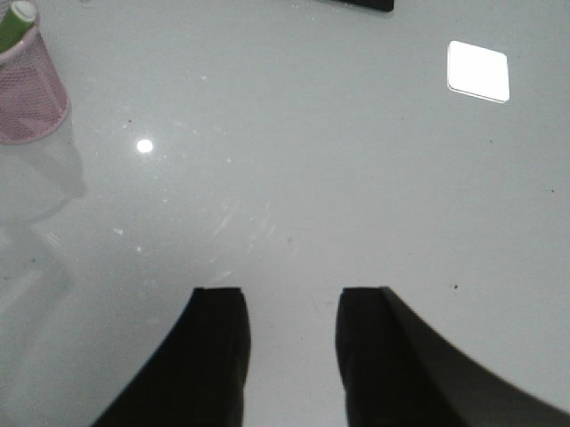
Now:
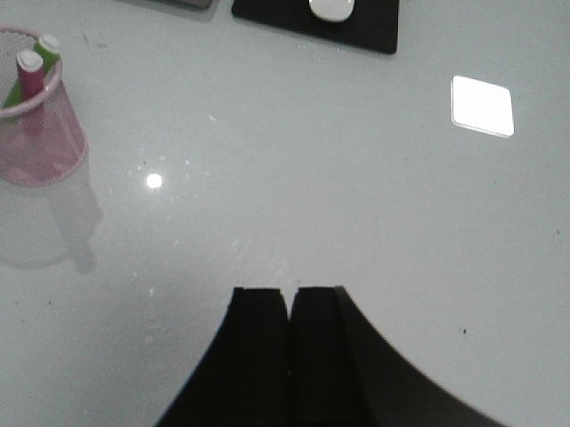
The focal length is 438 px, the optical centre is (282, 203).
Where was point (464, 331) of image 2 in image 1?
[455, 286]
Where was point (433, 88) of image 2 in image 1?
[428, 50]
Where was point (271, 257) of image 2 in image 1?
[261, 217]
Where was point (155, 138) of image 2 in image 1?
[141, 96]
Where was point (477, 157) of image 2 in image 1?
[472, 119]
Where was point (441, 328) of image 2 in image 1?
[433, 287]
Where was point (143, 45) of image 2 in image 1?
[128, 1]
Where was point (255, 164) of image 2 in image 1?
[245, 123]
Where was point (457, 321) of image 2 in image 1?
[449, 280]
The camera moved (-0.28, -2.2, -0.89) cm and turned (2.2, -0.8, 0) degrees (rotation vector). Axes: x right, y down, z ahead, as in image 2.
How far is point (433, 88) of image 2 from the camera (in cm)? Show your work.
In image 1: (428, 50)
Lens distortion: small
With the camera's turn undone = (428, 50) rotated by (-2.2, 0.8, 0) degrees = (433, 68)
Shift in y = 68 - 88 = -20 px
Pixels from centre = 68 - 203 = -135 px
Depth = (focal length * move down - pixels from centre * move ahead) / shift = (438 * (-2.2) - (-135) * (-0.89)) / (-20) = (-963.6 - 120.15) / (-20) = -1083.75 / (-20) = 54.2 cm
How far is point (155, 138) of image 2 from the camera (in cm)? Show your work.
In image 1: (141, 96)
Lens distortion: small
With the camera's turn undone = (141, 96) rotated by (-2.2, 0.8, 0) degrees = (149, 114)
Shift in y = 114 - 138 = -24 px
Pixels from centre = 114 - 203 = -89 px
Depth = (focal length * move down - pixels from centre * move ahead) / shift = (438 * (-2.2) - (-89) * (-0.89)) / (-24) = (-963.6 - 79.21) / (-24) = -1042.81 / (-24) = 43.5 cm
